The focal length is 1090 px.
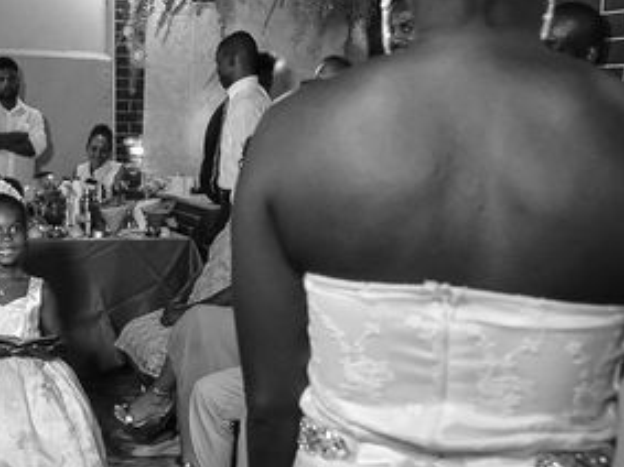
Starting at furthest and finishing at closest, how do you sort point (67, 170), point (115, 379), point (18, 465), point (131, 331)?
point (67, 170)
point (115, 379)
point (131, 331)
point (18, 465)

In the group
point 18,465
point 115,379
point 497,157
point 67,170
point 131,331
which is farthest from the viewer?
point 67,170

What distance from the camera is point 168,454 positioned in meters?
4.87

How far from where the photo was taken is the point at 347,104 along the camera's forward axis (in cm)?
112

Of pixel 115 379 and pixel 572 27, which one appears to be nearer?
pixel 572 27

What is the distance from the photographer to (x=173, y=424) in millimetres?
5073

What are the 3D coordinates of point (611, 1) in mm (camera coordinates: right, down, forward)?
(1082, -845, 4183)

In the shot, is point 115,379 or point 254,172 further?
point 115,379

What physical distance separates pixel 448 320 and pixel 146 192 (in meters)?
6.46

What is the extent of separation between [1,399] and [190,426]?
0.70 meters

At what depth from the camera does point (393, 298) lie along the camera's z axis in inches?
43.9

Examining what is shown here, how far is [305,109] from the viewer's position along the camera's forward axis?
1153 millimetres

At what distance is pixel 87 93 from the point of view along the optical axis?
10.1 m

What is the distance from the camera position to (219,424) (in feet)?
12.4

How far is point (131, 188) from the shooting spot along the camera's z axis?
698cm

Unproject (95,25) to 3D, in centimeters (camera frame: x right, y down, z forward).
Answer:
(-204, -197, 1024)

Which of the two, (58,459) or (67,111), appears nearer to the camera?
(58,459)

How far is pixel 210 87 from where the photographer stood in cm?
877

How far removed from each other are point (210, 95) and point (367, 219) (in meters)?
7.81

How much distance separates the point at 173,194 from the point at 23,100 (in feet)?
10.3

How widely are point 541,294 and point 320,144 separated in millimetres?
265

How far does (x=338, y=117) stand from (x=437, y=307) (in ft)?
0.71

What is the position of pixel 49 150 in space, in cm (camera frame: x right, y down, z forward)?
(-230, -73, 944)
